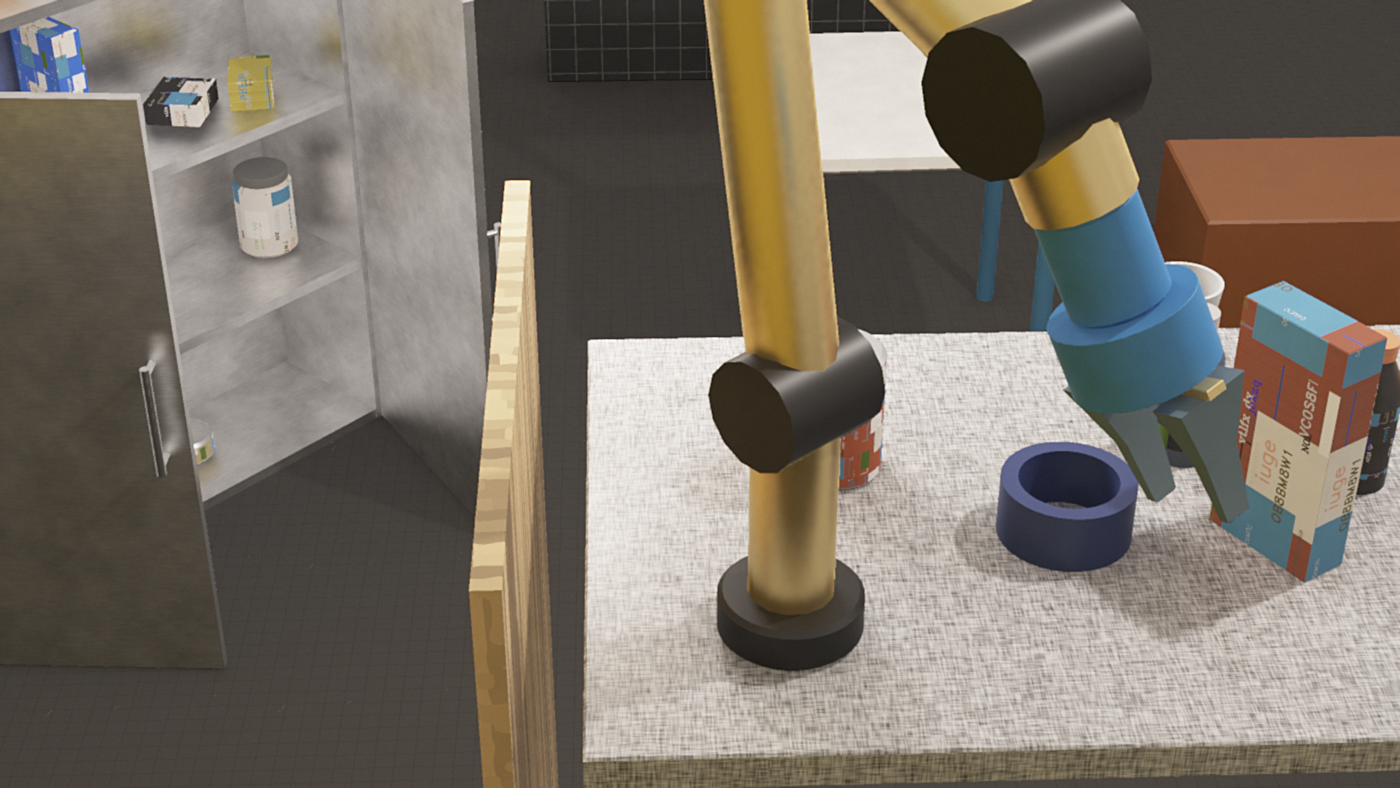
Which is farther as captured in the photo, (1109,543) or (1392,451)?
(1392,451)

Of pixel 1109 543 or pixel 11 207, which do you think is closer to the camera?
pixel 1109 543

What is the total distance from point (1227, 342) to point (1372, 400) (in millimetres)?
354

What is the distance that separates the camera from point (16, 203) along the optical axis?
2.31m

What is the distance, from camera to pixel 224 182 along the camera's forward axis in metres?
3.02

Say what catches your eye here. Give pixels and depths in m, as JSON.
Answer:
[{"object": "box", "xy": [1302, 426], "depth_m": 1.505}]

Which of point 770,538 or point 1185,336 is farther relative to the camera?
point 770,538

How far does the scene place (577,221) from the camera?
12.029ft

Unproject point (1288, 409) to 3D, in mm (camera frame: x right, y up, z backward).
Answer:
(420, -11, -1511)

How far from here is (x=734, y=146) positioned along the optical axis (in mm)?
1308

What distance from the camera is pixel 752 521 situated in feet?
4.75

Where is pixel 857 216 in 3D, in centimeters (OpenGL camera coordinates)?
(27.4, 30.9, -368.3)

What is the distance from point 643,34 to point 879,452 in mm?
2577

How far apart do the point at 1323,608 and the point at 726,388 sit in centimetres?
48.2

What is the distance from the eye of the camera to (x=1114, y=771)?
141.6 centimetres

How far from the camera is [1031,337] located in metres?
1.85

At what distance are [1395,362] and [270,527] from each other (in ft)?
5.68

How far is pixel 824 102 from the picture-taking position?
117.61 inches
